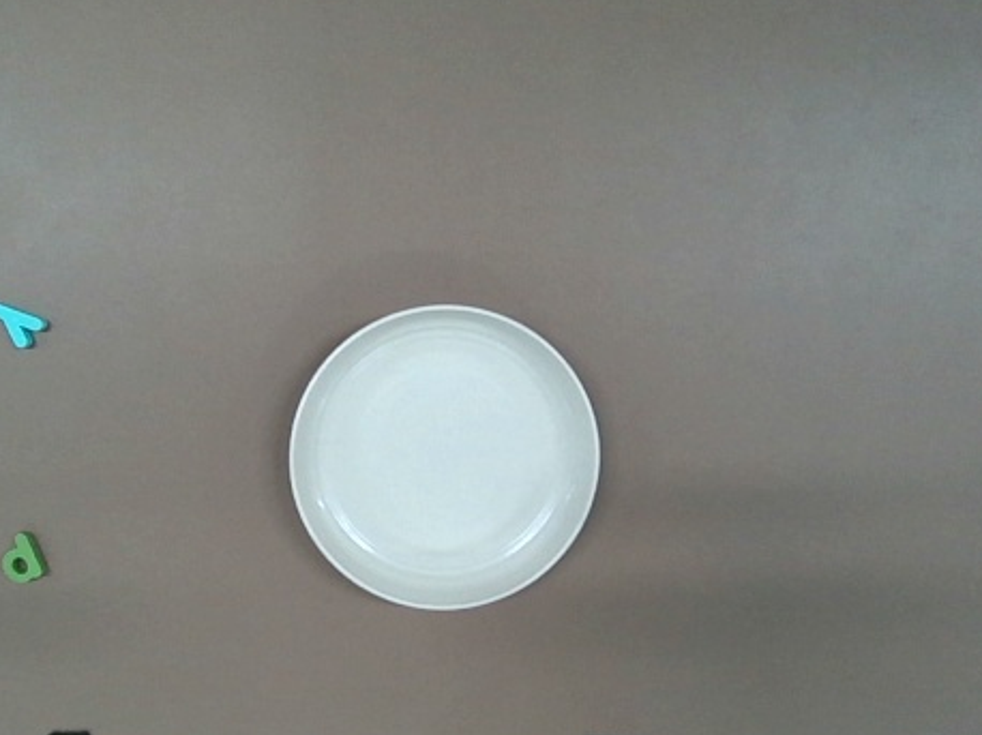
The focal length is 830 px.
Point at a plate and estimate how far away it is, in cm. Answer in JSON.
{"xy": [444, 438], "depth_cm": 54.9}
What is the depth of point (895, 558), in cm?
57.0
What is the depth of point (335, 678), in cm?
58.4
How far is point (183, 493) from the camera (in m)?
0.559
